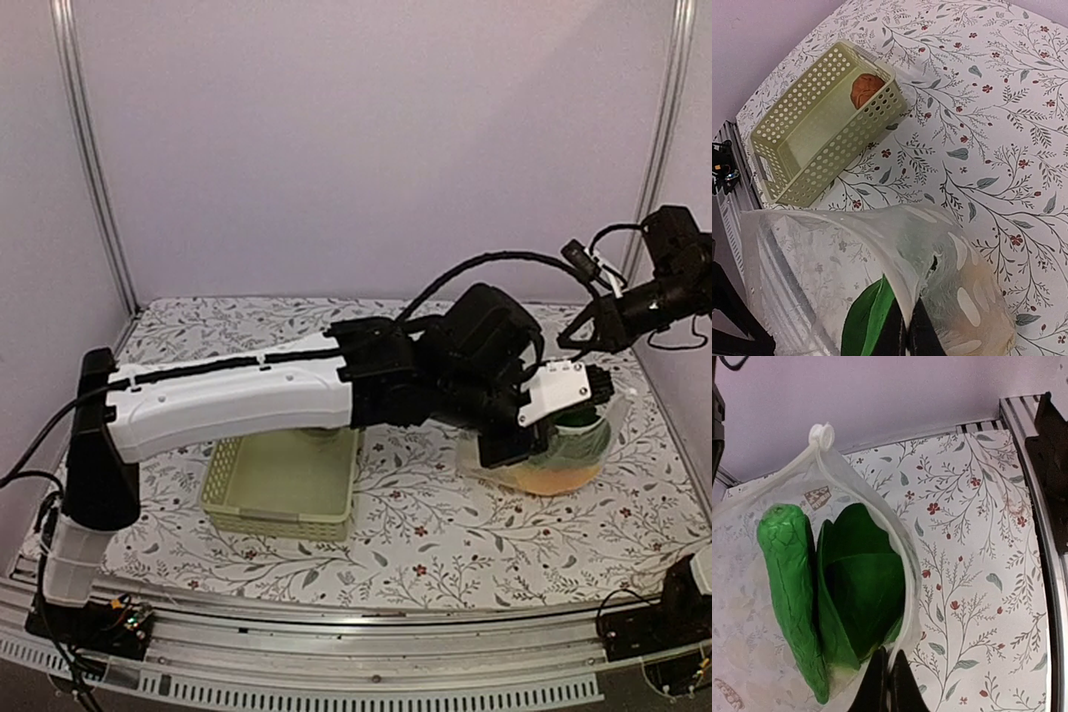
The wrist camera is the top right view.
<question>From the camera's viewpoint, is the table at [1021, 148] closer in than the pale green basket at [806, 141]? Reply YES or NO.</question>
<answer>YES</answer>
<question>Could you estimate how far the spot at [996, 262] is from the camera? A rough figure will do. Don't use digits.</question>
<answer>Twelve inches</answer>
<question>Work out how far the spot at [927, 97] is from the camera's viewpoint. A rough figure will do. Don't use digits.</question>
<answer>Seventeen inches</answer>
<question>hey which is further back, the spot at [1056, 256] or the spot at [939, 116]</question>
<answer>The spot at [939, 116]</answer>
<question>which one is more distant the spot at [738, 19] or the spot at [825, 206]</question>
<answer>The spot at [738, 19]</answer>
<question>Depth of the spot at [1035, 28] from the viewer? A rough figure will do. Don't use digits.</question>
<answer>Fifteen inches</answer>
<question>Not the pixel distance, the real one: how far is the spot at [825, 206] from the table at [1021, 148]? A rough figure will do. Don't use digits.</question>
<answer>Thirteen inches</answer>
